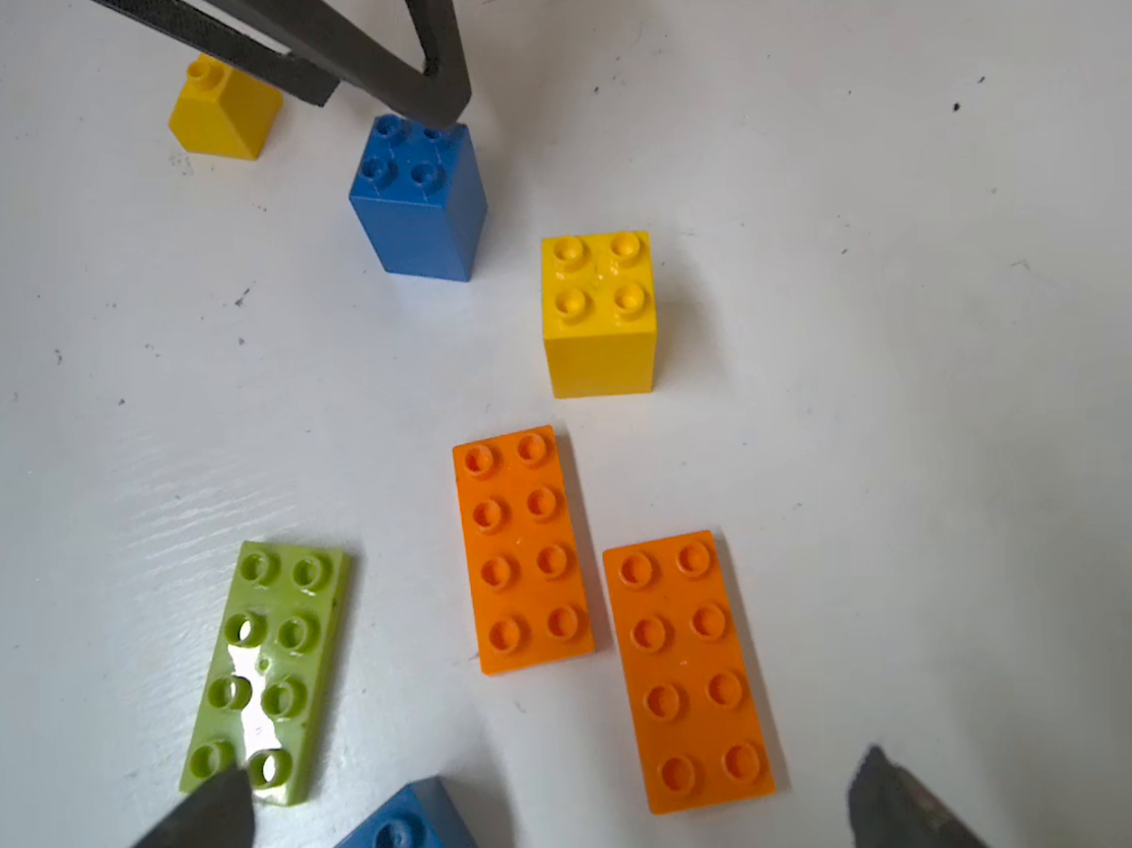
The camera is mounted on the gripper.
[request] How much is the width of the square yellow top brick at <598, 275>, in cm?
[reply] 3.2 cm, roughly.
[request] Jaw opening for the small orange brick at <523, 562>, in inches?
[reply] Close to 1.2 in.
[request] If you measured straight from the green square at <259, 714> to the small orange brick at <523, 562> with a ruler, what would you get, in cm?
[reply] Approximately 8.3 cm.
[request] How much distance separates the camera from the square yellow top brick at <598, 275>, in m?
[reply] Depth: 0.200 m.
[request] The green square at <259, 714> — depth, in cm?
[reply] Roughly 19.1 cm from the viewpoint.
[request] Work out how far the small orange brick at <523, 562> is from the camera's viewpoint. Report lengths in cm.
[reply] It's 19.8 cm away.
